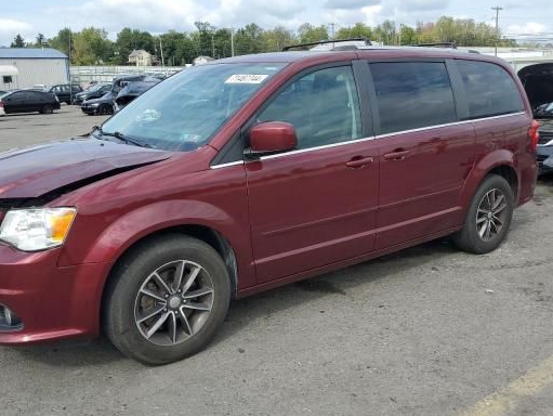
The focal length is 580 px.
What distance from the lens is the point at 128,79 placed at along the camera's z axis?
31.2 m

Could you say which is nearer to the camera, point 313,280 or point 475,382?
point 475,382

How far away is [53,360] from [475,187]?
11.9 feet

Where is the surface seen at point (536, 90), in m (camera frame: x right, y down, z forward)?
(4.44, -2.01, 10.03)

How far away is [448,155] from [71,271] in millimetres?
3105

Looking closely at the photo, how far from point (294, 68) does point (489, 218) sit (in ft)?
8.30

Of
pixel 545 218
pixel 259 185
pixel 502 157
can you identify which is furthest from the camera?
pixel 545 218

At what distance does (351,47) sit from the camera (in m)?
4.42

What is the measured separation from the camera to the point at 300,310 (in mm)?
4153

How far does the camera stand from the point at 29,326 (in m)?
2.99

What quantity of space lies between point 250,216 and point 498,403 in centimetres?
171

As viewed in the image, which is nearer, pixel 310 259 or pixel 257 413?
pixel 257 413

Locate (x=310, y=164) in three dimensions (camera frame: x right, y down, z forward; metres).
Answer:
(0.22, -0.29, 3.83)

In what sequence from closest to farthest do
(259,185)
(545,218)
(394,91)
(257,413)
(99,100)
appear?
(257,413), (259,185), (394,91), (545,218), (99,100)

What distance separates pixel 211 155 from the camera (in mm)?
3454

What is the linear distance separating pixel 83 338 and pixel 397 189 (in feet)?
8.12

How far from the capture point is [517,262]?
5187 mm

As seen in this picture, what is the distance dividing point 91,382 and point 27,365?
480 millimetres

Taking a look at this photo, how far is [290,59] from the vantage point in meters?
4.05

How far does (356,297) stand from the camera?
14.4ft

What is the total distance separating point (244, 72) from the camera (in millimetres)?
4092

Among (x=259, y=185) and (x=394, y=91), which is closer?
(x=259, y=185)

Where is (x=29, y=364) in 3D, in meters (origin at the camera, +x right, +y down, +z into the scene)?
(-1.46, 0.92, 3.40)
